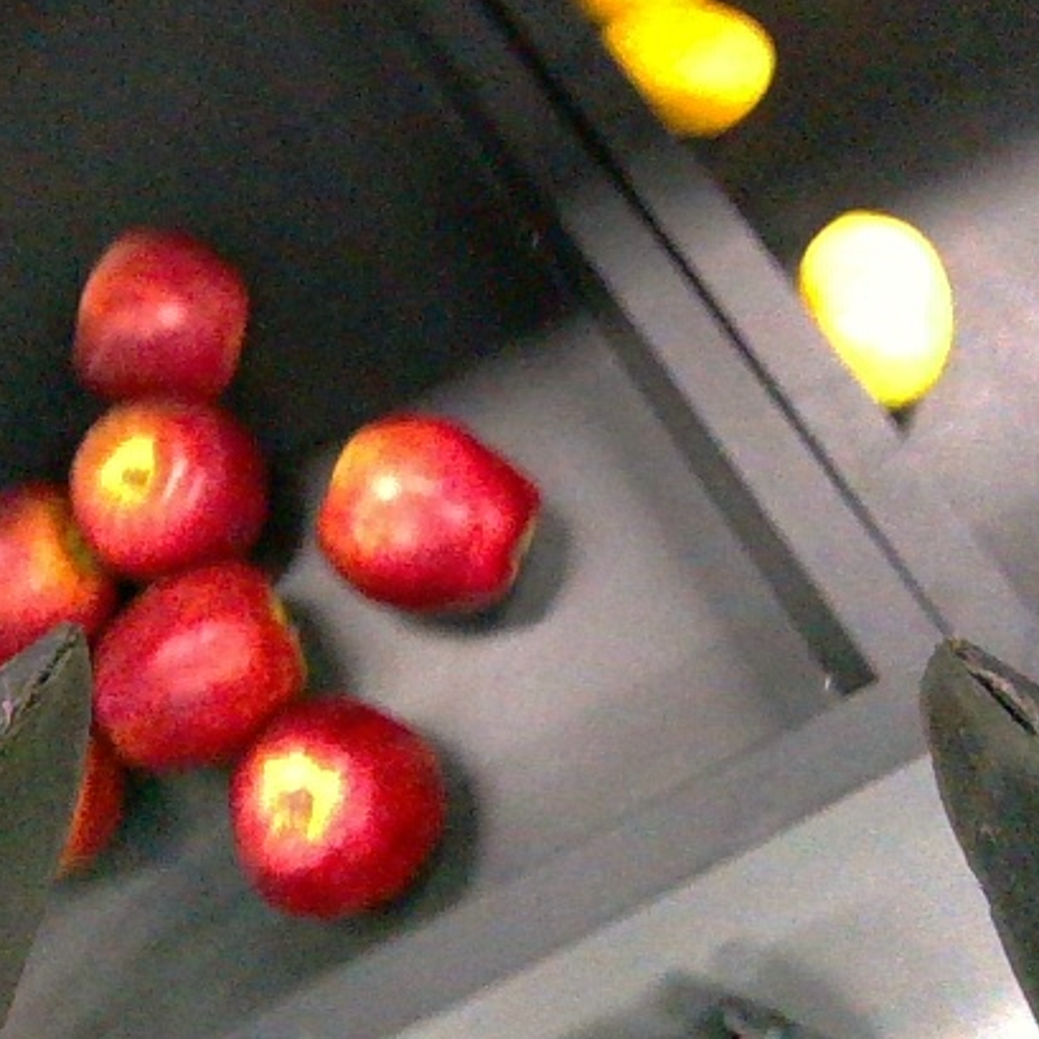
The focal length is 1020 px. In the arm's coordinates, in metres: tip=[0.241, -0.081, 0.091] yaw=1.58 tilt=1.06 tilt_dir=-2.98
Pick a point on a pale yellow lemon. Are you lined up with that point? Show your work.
Pale yellow lemon: pixel (877, 303)
Where the gripper would land if lowered straight down: (645, 897)
Gap right in the picture: about 0.104 m
Gap up in the picture: about 0.201 m
Picture right, in the arm's axes = (cos(yaw), sin(yaw)) = (cos(1.58), sin(1.58)) = (-0.009, 1.000)
Picture up, in the arm's axes = (-sin(yaw), cos(yaw)) = (-1.000, -0.009)
Move = gap right * picture right + gap up * picture up = 0.104 * (-0.009, 1.000) + 0.201 * (-1.000, -0.009) = (-0.202, 0.102) m
Target = tip + move = (0.241, -0.081) + (-0.202, 0.102) = (0.039, 0.021) m
Distance to move = sqrt((-0.202)^2 + 0.102^2) = 0.226 m
Lined up (within 0.02 m)? 0.226 >= 0.02, so no
